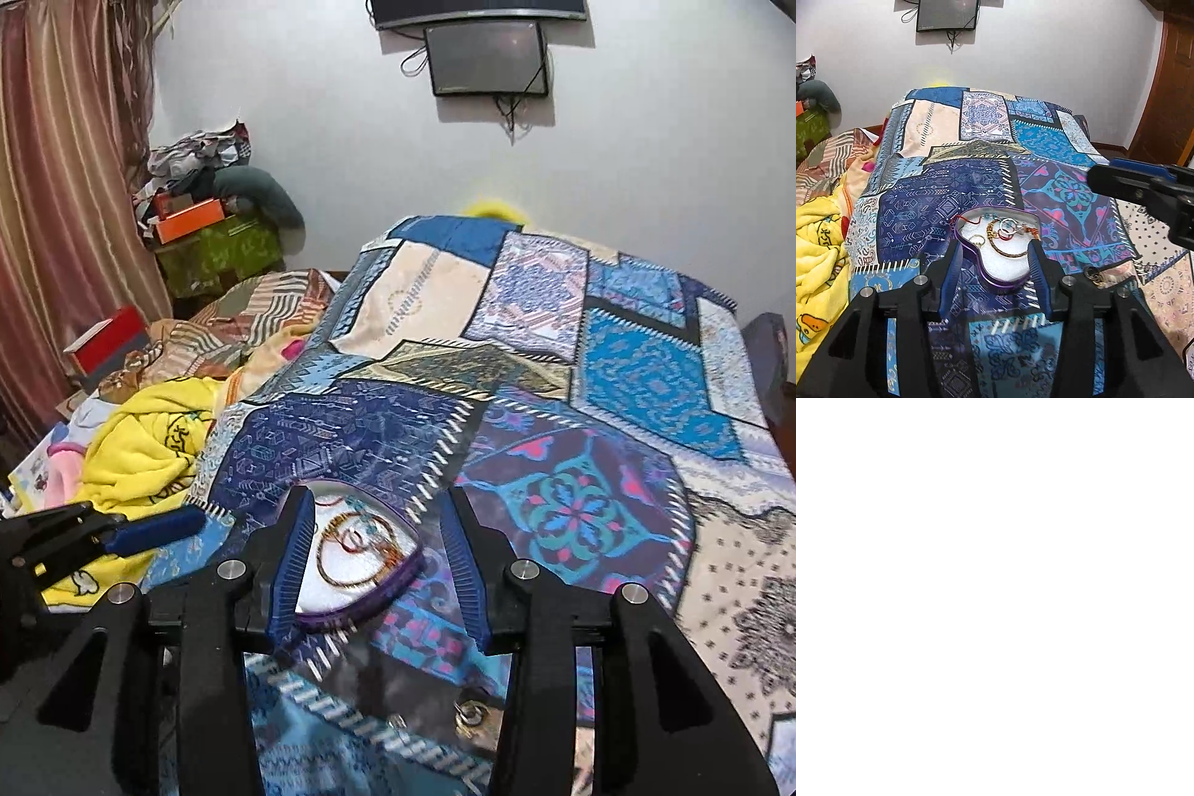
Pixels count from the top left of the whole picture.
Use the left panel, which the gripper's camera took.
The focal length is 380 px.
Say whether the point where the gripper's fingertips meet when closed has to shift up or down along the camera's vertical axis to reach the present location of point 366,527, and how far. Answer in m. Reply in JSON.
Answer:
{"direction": "down", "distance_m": 0.046}

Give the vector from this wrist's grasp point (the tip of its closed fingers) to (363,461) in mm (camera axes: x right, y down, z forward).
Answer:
(-19, 11, 169)

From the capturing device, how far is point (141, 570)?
13.51 inches

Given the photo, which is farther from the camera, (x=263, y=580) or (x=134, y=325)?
(x=134, y=325)

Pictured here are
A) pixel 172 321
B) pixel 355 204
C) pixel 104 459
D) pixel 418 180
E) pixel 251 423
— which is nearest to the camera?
pixel 251 423

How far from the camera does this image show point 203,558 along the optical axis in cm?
24.6

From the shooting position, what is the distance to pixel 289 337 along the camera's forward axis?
64.8cm

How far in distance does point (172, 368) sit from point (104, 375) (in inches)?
15.10

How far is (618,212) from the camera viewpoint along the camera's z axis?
3.464 ft

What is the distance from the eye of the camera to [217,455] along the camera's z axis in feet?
1.141

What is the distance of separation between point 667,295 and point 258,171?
1.556 metres

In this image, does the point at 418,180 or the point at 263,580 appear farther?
the point at 418,180

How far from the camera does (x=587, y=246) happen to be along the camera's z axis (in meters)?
0.649

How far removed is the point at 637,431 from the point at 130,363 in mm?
1030

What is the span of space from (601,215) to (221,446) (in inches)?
53.80

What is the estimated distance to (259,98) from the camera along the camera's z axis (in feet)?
3.994

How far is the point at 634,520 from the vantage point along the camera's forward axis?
226mm

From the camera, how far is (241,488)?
29.5 centimetres

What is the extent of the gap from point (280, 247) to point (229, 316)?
33.12 inches

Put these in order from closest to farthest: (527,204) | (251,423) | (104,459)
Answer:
(251,423) < (104,459) < (527,204)

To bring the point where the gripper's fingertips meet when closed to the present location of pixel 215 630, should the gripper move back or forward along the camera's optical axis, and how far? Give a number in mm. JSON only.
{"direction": "back", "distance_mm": 75}

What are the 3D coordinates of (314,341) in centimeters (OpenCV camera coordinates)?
(-13.0, -8.7, 57.3)

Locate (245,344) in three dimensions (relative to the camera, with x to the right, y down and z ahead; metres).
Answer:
(-0.382, -0.138, 0.887)

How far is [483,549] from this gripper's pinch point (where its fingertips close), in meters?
0.052

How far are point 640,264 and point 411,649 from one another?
75.9 centimetres

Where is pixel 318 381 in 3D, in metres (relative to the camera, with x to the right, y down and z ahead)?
(-0.084, -0.018, 0.390)
